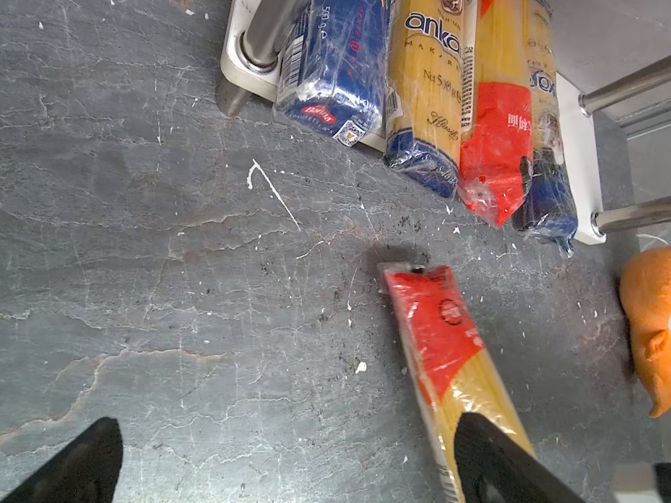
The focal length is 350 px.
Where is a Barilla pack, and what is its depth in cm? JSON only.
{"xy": [333, 56], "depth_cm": 20.7}
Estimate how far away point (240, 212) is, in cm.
28.0
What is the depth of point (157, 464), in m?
0.224
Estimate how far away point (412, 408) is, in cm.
32.6
